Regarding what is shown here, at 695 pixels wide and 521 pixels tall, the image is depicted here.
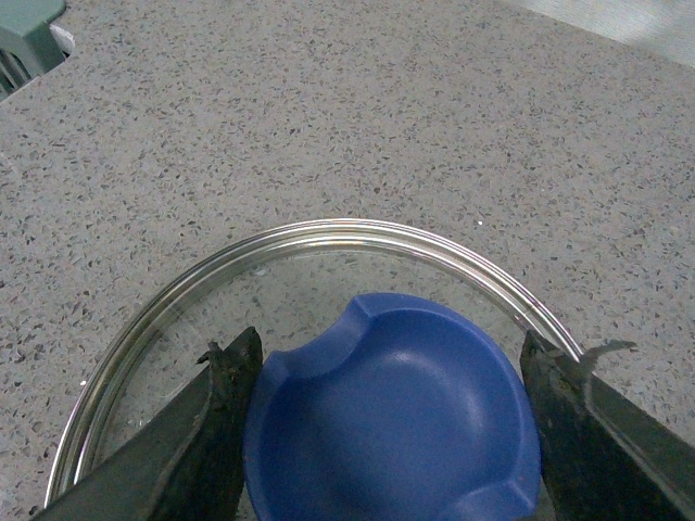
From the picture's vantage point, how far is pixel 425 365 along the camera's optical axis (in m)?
0.095

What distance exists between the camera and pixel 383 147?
201 mm

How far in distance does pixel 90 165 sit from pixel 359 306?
14.9cm

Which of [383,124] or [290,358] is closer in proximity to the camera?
[290,358]

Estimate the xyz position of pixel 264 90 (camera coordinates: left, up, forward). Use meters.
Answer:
(0.041, 0.087, 0.213)

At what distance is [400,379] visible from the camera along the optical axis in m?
0.093

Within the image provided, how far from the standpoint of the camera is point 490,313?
0.160 meters

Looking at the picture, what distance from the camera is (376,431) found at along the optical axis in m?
0.089

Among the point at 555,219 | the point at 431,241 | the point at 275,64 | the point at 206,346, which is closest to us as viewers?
the point at 206,346

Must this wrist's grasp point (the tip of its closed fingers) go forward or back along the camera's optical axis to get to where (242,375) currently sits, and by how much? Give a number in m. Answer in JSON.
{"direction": "back", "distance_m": 0.019}

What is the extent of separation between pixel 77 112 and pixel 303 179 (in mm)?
110

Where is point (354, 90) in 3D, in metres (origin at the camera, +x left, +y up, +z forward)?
(-0.004, 0.090, 0.220)

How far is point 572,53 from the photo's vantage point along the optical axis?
25.9 centimetres

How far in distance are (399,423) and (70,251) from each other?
5.43 inches

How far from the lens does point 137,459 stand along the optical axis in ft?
0.203

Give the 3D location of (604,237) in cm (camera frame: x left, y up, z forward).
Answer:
(-11.2, 1.3, 18.7)

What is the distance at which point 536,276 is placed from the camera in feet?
0.566

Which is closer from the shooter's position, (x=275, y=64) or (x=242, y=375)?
(x=242, y=375)

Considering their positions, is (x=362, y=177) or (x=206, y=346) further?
(x=362, y=177)

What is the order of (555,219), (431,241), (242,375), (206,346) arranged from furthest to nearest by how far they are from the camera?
(555,219) > (431,241) > (206,346) > (242,375)

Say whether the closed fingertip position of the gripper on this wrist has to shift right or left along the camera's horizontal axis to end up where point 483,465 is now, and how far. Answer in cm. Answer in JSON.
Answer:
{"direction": "right", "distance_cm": 1.8}

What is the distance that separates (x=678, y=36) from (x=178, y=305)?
319 mm

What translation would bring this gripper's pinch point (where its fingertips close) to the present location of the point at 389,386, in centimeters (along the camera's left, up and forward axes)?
(0.0, -0.4, -0.9)

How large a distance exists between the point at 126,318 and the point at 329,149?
110 millimetres

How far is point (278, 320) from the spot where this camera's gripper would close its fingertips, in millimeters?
60

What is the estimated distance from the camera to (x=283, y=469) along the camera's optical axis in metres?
0.082

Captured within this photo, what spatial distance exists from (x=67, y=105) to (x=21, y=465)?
15.4 centimetres
